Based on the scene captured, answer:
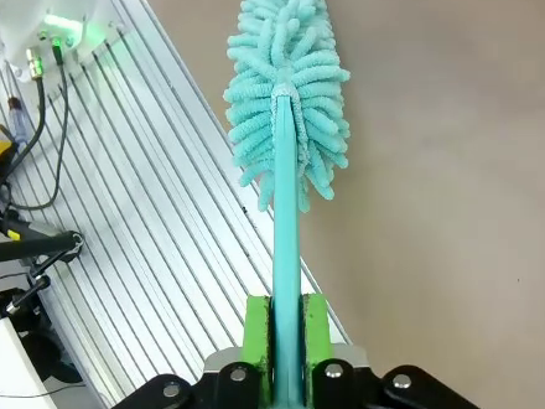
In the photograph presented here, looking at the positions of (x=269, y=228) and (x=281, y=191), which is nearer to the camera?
(x=281, y=191)

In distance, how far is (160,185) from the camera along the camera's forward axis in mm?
649

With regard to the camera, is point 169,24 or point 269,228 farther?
point 269,228

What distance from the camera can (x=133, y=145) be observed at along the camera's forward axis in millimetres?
660

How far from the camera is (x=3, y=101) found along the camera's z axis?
2.411 ft

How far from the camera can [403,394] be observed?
0.09m

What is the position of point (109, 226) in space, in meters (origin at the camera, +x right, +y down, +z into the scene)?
(-0.258, 0.035, 0.679)

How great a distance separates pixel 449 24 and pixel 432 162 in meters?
0.14

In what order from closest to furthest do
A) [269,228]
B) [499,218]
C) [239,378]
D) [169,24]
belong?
[239,378] → [499,218] → [169,24] → [269,228]

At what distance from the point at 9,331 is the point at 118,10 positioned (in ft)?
1.85

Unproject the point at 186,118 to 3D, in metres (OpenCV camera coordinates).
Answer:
(-0.125, -0.125, 0.633)

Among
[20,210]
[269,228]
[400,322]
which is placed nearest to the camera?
[400,322]

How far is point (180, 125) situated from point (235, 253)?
20.2cm

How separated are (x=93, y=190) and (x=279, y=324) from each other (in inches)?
24.54

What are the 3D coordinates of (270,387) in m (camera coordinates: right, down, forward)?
(0.000, 0.053, 0.123)

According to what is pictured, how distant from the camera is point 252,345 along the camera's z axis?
0.12 metres

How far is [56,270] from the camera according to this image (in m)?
0.72

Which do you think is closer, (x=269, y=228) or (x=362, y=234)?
(x=362, y=234)

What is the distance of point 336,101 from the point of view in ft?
0.73

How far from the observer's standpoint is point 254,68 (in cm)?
22.4

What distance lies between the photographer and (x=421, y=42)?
0.41 meters

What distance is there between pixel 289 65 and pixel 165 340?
55.0 cm

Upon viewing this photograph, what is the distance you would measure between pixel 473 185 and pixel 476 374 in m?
0.20
